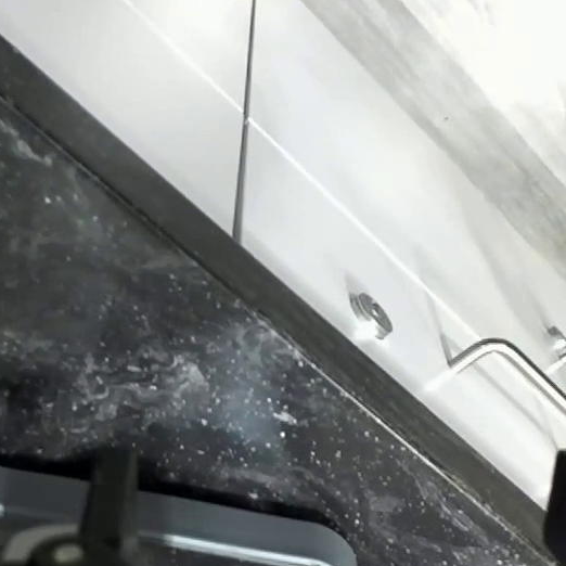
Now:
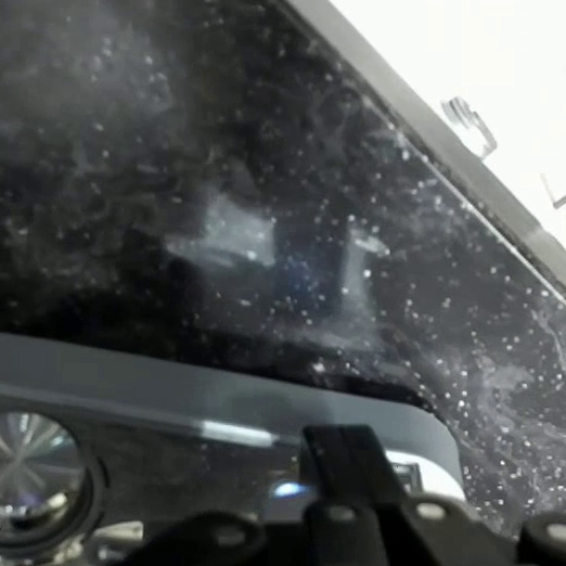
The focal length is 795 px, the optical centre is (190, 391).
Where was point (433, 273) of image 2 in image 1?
[326, 435]
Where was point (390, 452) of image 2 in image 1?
[301, 558]
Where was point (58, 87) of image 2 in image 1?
[77, 322]
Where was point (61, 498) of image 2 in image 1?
out of view
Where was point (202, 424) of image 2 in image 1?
[169, 537]
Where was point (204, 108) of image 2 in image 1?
[170, 336]
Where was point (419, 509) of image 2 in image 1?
on the gripper
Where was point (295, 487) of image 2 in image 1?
out of view
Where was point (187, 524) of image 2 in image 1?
on the gripper
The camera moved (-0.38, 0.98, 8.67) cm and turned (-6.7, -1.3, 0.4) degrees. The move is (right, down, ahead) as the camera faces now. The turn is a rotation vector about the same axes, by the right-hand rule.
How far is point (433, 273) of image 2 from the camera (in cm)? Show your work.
Same point in image 1: (326, 435)
Lens distortion: small
Without the rotation = (326, 435) rotated by (6.7, 1.3, -0.4) degrees = (345, 341)
Shift in x = 345 - 433 = -88 px
Pixels from centre = 345 - 190 = 155 px
Depth = (focal length * move right - pixels from centre * move ahead) / shift = (795 * (-0.38) - 155 * 8.67) / (-88) = (-302.1 - 1343.85) / (-88) = -1645.95 / (-88) = 18.7 cm
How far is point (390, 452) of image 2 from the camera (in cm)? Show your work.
Same point in image 1: (301, 558)
Lens distortion: small
Without the rotation = (301, 558) rotated by (6.7, 1.3, -0.4) degrees = (318, 462)
Shift in x = 318 - 390 = -72 px
Pixels from centre = 318 - 190 = 128 px
Depth = (focal length * move right - pixels from centre * move ahead) / shift = (795 * (-0.38) - 128 * 8.67) / (-72) = (-302.1 - 1109.76) / (-72) = -1411.86 / (-72) = 19.6 cm
